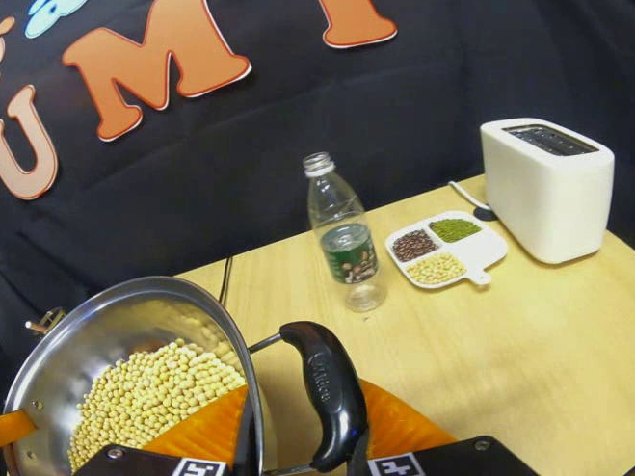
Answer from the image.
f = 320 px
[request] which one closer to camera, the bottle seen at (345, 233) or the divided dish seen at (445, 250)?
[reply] bottle
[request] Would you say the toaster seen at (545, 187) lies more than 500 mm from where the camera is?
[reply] no
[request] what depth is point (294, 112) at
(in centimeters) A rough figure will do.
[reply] 53
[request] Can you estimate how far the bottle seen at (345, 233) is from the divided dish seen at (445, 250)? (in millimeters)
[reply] 170
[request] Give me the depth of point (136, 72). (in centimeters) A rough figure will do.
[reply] 42
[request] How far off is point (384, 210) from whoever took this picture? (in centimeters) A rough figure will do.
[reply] 57
